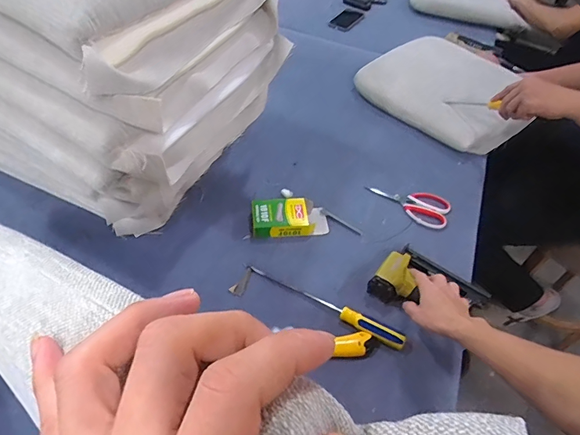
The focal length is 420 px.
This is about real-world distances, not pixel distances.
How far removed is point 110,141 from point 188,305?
0.46 metres

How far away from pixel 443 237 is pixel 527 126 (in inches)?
12.87

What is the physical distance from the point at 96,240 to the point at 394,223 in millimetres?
604

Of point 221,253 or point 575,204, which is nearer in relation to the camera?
point 221,253

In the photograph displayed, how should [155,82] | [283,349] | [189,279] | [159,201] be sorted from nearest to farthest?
[283,349] → [155,82] → [159,201] → [189,279]

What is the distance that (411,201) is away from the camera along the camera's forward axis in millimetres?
939

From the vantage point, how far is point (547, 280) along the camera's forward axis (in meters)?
1.61

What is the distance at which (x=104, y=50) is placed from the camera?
20.40 inches

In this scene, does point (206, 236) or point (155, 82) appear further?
point (206, 236)

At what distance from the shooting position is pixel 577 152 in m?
0.91

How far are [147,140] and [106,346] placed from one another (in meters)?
0.49

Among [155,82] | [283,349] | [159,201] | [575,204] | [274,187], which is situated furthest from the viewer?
[575,204]

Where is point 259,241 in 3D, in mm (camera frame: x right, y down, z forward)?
(-62, 48, 838)

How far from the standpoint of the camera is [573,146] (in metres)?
0.90

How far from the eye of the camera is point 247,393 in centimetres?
11.8

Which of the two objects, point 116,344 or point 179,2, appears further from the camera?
point 179,2

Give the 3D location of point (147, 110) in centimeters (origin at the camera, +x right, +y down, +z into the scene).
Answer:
(-19.0, -14.2, 55.7)

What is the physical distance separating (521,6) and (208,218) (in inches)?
69.86

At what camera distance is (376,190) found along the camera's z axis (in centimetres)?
97.5

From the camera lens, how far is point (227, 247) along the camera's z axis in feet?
2.68

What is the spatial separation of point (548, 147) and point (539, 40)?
4.452ft

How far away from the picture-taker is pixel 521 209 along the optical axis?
1.22 metres

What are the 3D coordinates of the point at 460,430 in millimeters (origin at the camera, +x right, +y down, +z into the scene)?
(56, 71, 139)
